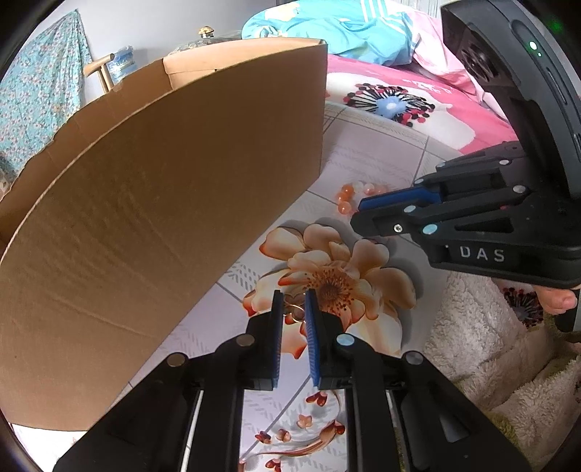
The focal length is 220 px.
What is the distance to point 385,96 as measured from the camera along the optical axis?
0.747ft

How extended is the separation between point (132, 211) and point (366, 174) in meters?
0.173

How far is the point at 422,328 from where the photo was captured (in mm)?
114

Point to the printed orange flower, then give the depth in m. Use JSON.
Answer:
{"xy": [334, 283], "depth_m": 0.135}

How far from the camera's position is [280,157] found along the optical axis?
11.9 centimetres

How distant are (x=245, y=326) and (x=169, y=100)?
117mm

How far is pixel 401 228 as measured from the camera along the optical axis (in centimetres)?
11.5

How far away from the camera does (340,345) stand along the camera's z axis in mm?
73

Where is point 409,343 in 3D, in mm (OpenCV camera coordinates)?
(71, 59, 110)

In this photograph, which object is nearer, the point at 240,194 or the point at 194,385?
the point at 194,385

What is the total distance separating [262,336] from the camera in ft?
0.268

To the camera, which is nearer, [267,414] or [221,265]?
[267,414]

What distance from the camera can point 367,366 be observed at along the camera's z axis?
0.062 metres

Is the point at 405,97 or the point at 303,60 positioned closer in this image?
the point at 303,60

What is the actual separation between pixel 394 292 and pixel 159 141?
143 millimetres

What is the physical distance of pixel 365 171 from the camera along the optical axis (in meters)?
0.178

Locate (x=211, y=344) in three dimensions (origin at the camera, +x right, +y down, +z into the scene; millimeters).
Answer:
(-47, 59, 117)

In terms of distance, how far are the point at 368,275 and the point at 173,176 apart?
121mm
